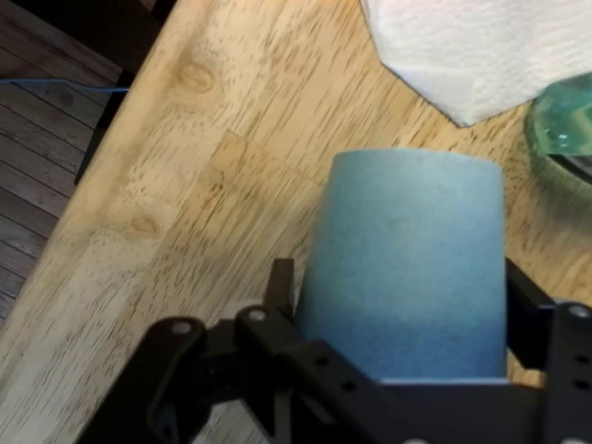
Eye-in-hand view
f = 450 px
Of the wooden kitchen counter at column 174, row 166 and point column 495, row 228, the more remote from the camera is the wooden kitchen counter at column 174, row 166.
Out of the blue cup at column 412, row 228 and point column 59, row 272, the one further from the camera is point column 59, row 272.
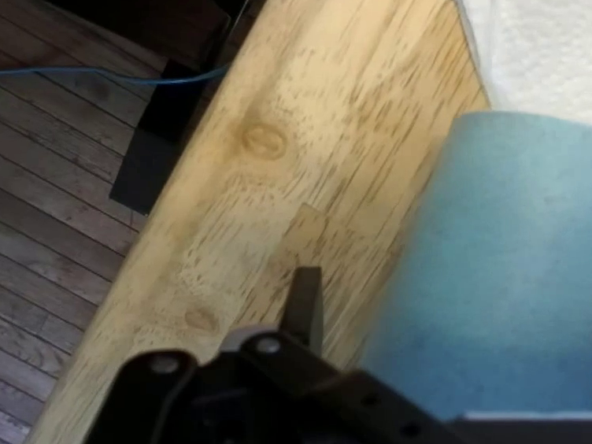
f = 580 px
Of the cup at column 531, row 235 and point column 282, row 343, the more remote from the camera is the cup at column 531, row 235.
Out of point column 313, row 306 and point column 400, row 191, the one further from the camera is point column 400, row 191.
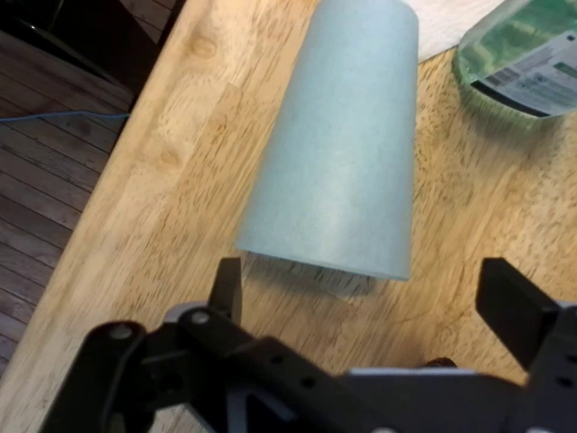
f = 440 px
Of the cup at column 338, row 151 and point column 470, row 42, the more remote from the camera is point column 470, row 42.
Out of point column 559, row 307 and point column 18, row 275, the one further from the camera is point column 18, row 275.
